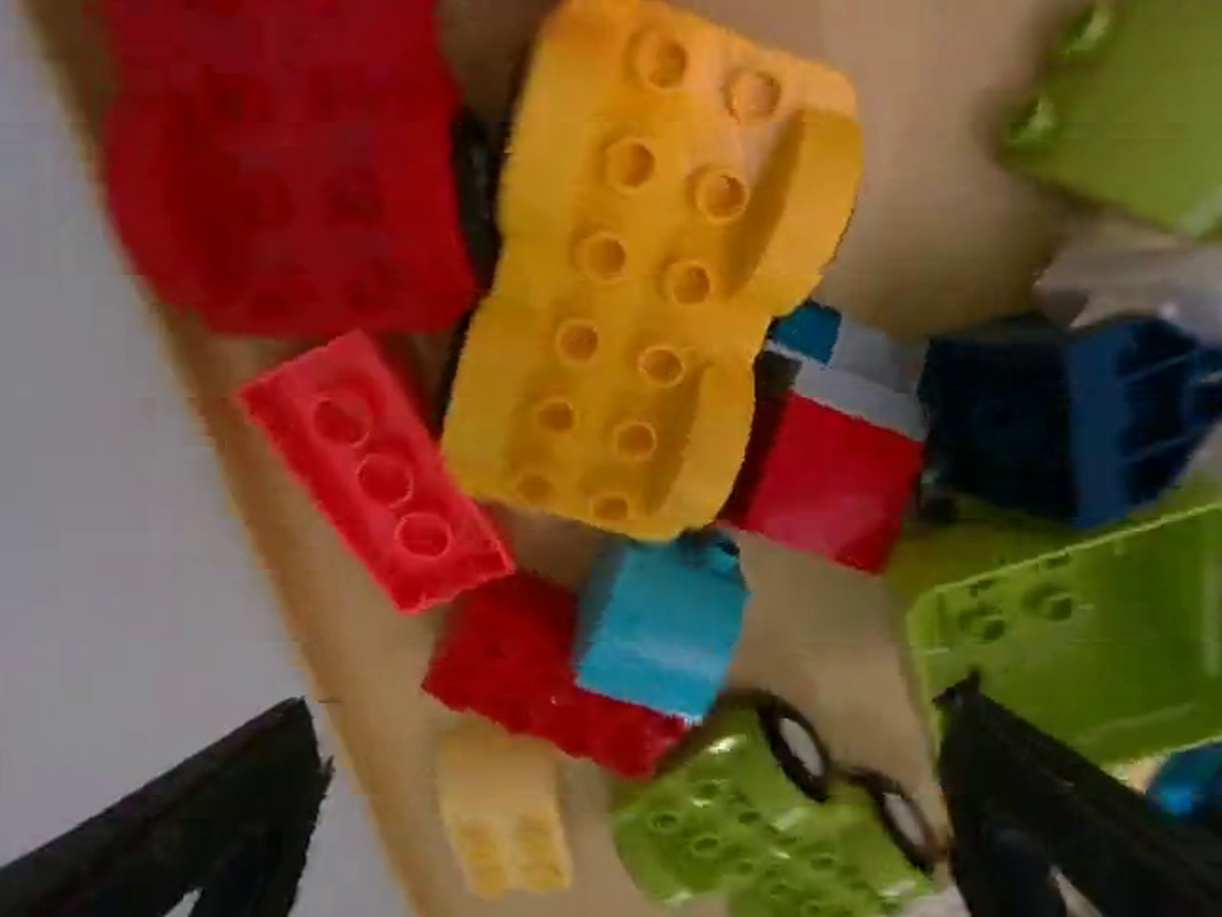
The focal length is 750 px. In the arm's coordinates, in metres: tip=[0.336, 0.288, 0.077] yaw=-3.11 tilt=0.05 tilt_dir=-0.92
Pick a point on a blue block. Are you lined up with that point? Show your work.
Blue block: pixel (663, 606)
Where the gripper would land: (638, 506)
Offset right in the picture ≈ 0.005 m
Offset up in the picture ≈ -0.028 m
Picture right, in the arm's axes = (cos(yaw), sin(yaw)) = (cos(-3.11), sin(-3.11)) = (-1.000, -0.032)
Picture up, in the arm's axes = (-sin(yaw), cos(yaw)) = (0.032, -1.000)
Move = offset right × picture right + offset up × picture up = 0.005 × (-1.000, -0.032) + (-0.028) × (0.032, -1.000) = (-0.006, 0.028) m
Target = tip + move = (0.336, 0.288) + (-0.006, 0.028) = (0.330, 0.316) m
Distance to move = √((-0.006)² + 0.028²) = 0.029 m
Lined up (within 0.02 m)? 0.029 ≥ 0.02, so no
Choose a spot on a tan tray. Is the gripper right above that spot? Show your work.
Tan tray: pixel (948, 239)
Where the gripper would land: (638, 506)
Offset right in the picture ≈ 0.066 m
Offset up in the picture ≈ 0.049 m
Picture right, in the arm's axes = (cos(yaw), sin(yaw)) = (cos(-3.11), sin(-3.11)) = (-1.000, -0.032)
Picture up, in the arm's axes = (-sin(yaw), cos(yaw)) = (0.032, -1.000)
Move = offset right × picture right + offset up × picture up = 0.066 × (-1.000, -0.032) + 0.049 × (0.032, -1.000) = (-0.064, -0.051) m
Target = tip + move = (0.336, 0.288) + (-0.064, -0.051) = (0.272, 0.237) m
Distance to move = √((-0.064)² + (-0.051)²) = 0.082 m
Lined up (within 0.02 m)? 0.082 ≥ 0.02, so no
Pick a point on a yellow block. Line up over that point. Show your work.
Yellow block: pixel (684, 163)
Where the gripper would land: (638, 506)
Offset right in the picture ≈ 0.008 m
Offset up in the picture ≈ 0.066 m
Picture right, in the arm's axes = (cos(yaw), sin(yaw)) = (cos(-3.11), sin(-3.11)) = (-1.000, -0.032)
Picture up, in the arm's axes = (-sin(yaw), cos(yaw)) = (0.032, -1.000)
Move = offset right × picture right + offset up × picture up = 0.008 × (-1.000, -0.032) + 0.066 × (0.032, -1.000) = (-0.006, -0.066) m
Target = tip + move = (0.336, 0.288) + (-0.006, -0.066) = (0.330, 0.222) m
Distance to move = √((-0.006)² + (-0.066)²) = 0.066 m
Lined up already (within 0.02 m)? 0.066 ≥ 0.02, so no
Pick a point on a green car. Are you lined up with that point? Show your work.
Green car: pixel (753, 822)
Where the gripper would land: (638, 506)
Offset right in the picture ≈ 0.033 m
Offset up in the picture ≈ -0.109 m
Picture right, in the arm's axes = (cos(yaw), sin(yaw)) = (cos(-3.11), sin(-3.11)) = (-1.000, -0.032)
Picture up, in the arm's axes = (-sin(yaw), cos(yaw)) = (0.032, -1.000)
Move = offset right × picture right + offset up × picture up = 0.033 × (-1.000, -0.032) + (-0.109) × (0.032, -1.000) = (-0.036, 0.108) m
Target = tip + move = (0.336, 0.288) + (-0.036, 0.108) = (0.300, 0.396) m
Distance to move = √((-0.036)² + 0.108²) = 0.114 m
Lined up (within 0.02 m)? 0.114 ≥ 0.02, so no
